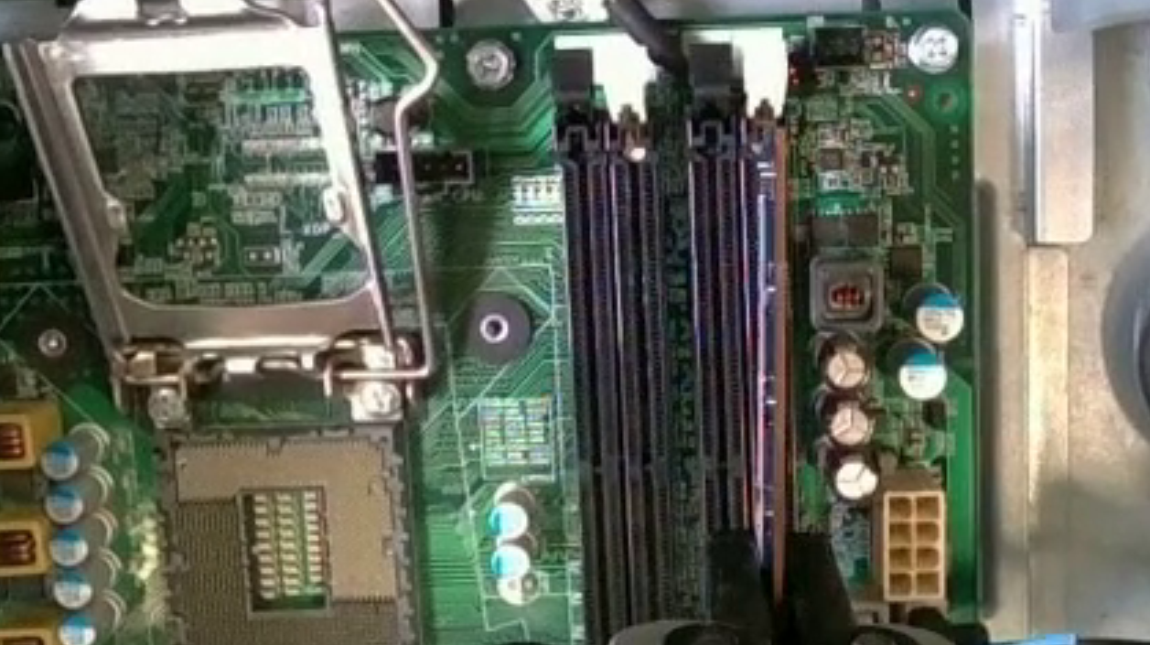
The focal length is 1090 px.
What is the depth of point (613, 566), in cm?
17.9
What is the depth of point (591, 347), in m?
0.18
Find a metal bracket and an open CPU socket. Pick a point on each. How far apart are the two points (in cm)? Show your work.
Metal bracket: at (1052, 108), depth: about 18.2 cm
Open CPU socket: at (286, 550), depth: about 18.4 cm
Offset in the image plane: about 15.0 cm
Depth offset = 18.4 - 18.2 = 0.2 cm
Distance = sqrt(offset in the image plane^2 + depth offset^2) = sqrt(15.0^2 + 0.2^2) = 15.0 cm
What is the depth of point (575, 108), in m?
0.16
